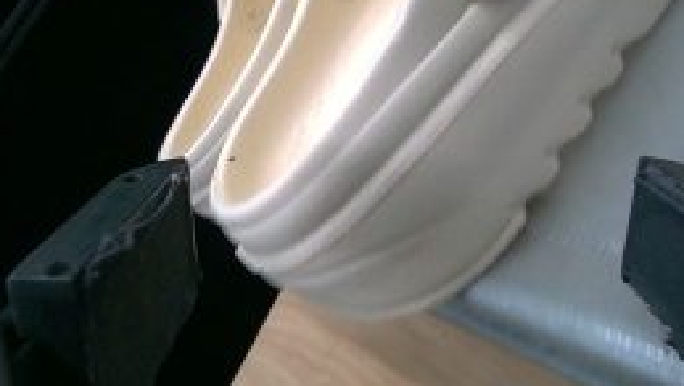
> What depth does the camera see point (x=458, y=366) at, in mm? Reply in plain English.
It's about 398 mm away.
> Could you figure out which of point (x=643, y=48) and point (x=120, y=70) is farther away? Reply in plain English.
Point (x=120, y=70), it's more distant.
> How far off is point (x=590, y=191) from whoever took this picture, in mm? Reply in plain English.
141 mm.
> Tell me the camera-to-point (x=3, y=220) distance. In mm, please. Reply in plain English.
Looks like 1062 mm.
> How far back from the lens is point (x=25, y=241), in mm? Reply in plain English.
It's 1082 mm away.
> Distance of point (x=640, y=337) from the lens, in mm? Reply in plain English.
I'd estimate 93 mm.
